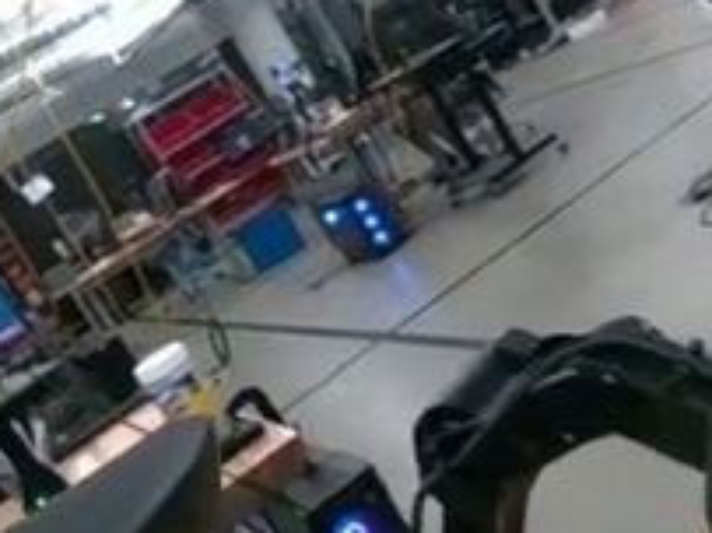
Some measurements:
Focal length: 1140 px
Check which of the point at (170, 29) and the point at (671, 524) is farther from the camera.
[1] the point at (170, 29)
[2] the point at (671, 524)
1
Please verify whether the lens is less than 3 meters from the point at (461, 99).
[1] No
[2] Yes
1
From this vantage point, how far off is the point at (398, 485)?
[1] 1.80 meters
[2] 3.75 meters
2
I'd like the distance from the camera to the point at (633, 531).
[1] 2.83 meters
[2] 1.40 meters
1
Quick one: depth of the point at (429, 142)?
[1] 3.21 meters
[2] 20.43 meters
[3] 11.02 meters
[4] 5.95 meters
4
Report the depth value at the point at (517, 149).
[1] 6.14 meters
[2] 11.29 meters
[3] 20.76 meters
1
